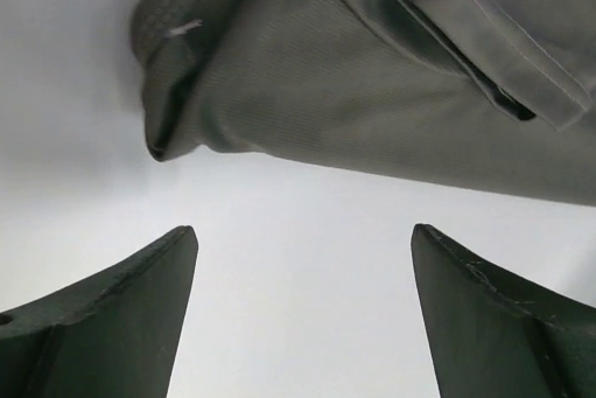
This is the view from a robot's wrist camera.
For the fingertips to be even with the grey cloth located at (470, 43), the arm must advance 2 inches.
Aligning the TCP with the grey cloth requires a shift to the right.
